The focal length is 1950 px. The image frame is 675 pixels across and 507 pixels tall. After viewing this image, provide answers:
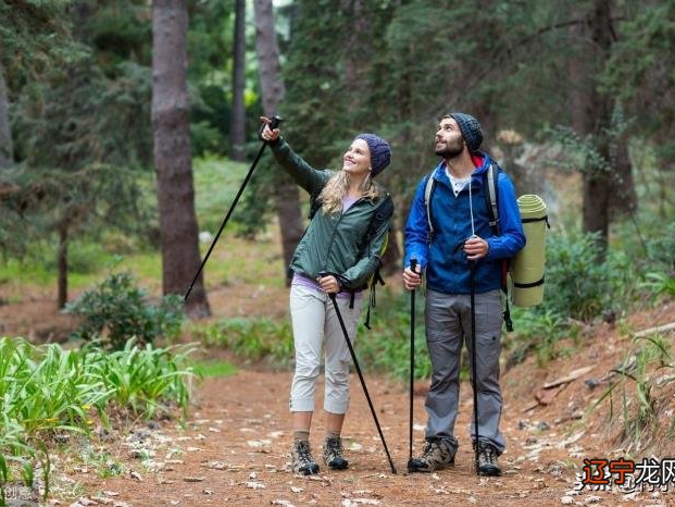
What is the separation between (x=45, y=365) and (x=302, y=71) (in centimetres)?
1489

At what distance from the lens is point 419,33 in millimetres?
22558

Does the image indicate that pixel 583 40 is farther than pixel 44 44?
Yes

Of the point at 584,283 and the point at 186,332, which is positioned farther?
the point at 186,332

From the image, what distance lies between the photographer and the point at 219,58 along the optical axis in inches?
2919

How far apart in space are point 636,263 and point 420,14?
471 centimetres

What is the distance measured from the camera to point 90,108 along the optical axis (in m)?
35.0

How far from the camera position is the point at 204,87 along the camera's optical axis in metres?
70.2

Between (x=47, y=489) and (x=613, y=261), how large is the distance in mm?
11285

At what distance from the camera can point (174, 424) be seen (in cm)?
1432

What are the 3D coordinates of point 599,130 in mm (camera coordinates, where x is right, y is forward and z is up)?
(3168, 23593, 1492)

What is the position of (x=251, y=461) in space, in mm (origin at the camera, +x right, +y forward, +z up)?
(-527, 11987, -1278)

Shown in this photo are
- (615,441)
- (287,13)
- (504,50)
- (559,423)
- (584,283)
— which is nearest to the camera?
(615,441)

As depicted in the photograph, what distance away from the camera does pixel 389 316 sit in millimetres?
24841

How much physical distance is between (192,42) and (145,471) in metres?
42.2

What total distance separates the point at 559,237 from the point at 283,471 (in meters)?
9.17

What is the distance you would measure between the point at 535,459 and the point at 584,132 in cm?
1167

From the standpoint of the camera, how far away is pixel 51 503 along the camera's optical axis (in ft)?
28.8

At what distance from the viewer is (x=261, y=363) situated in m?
24.7

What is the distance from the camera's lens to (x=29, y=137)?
1379 inches

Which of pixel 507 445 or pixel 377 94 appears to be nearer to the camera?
pixel 507 445

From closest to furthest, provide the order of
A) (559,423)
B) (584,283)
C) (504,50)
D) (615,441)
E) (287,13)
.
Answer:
(615,441)
(559,423)
(584,283)
(504,50)
(287,13)

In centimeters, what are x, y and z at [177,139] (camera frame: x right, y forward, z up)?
(-231, 2820, 164)
